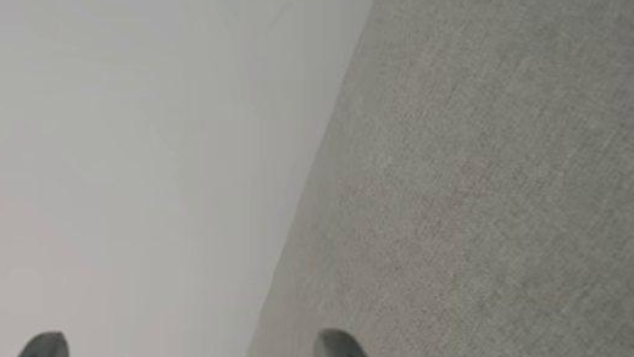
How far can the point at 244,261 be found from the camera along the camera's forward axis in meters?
0.664

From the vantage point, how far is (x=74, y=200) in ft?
1.922

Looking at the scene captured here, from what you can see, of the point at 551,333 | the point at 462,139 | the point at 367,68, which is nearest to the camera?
the point at 551,333

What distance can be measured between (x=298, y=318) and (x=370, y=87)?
0.143 meters

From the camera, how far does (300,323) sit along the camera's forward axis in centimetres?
36.5

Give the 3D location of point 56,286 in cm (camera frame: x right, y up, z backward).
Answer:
(-28.4, -11.9, -61.6)

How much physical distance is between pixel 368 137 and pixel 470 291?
13.0 cm

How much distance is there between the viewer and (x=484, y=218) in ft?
0.764

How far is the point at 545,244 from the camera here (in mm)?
205

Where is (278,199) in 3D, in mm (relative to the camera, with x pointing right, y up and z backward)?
(-41, -23, -643)

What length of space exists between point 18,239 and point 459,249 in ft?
1.637

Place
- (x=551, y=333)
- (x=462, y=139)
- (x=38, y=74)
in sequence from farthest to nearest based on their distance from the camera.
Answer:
(x=38, y=74) → (x=462, y=139) → (x=551, y=333)

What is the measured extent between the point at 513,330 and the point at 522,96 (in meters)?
0.080

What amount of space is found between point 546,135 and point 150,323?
1.806ft

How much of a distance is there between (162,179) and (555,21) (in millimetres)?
446

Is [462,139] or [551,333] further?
[462,139]

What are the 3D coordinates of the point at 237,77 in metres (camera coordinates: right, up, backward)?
(-0.077, 0.095, -0.583)

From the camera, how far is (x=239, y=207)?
0.637m

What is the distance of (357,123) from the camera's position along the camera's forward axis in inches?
14.16

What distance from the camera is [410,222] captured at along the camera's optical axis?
0.906ft

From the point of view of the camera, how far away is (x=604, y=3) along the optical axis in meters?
0.209

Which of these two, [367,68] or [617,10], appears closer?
[617,10]

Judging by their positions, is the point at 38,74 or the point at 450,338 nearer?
the point at 450,338
